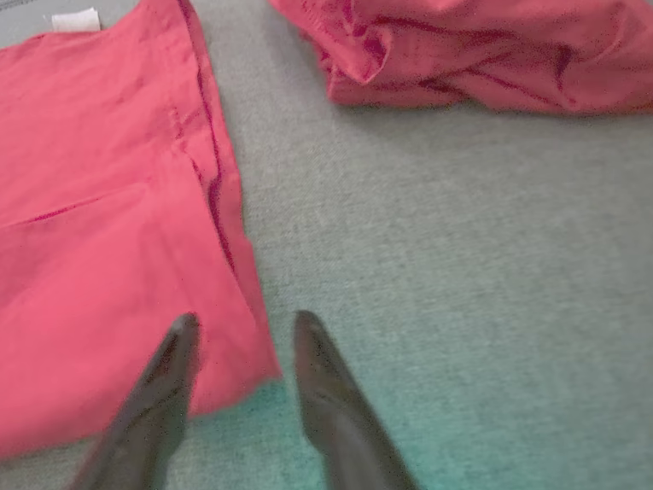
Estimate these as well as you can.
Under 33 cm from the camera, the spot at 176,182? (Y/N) Y
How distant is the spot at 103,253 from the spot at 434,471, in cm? Roughly 12.2 cm
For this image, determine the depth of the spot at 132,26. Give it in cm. Roughly 21.4 cm
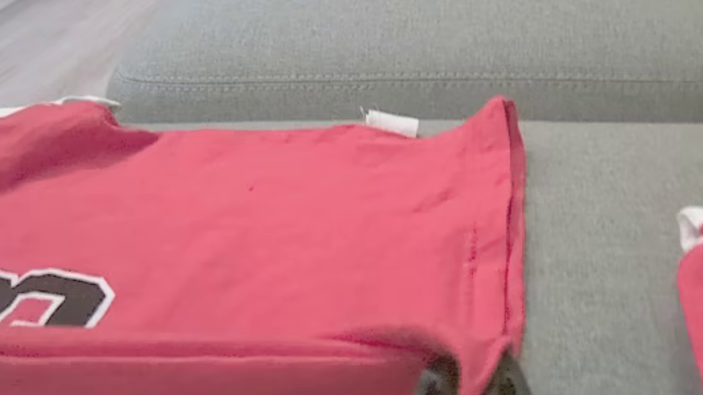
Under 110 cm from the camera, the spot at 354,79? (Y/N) Y
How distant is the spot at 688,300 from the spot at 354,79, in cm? Roughly 37.0 cm
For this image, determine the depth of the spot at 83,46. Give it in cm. Roughly 163.3 cm
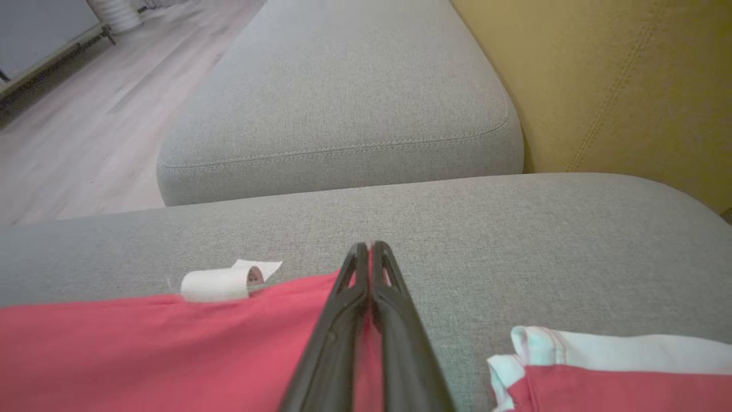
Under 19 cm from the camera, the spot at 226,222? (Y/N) N
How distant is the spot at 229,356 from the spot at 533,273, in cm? Roughly 19.4 cm
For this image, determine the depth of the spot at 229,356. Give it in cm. Roughly 15.2 cm
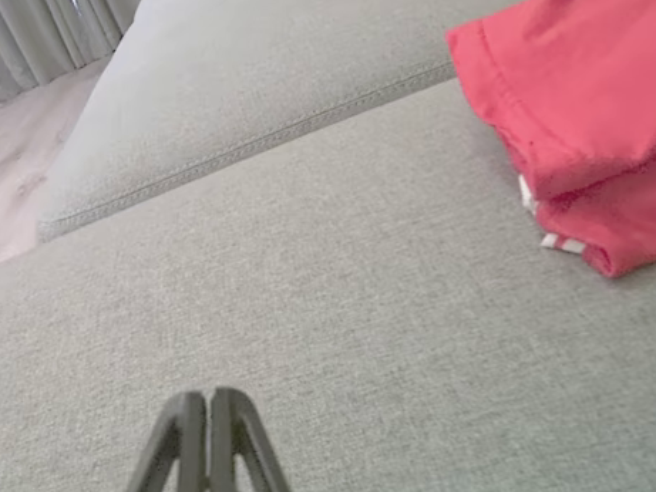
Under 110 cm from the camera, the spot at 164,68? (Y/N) Y
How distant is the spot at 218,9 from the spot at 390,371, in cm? Roughly 88.4 cm
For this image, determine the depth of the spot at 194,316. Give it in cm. Roughly 28.4 cm
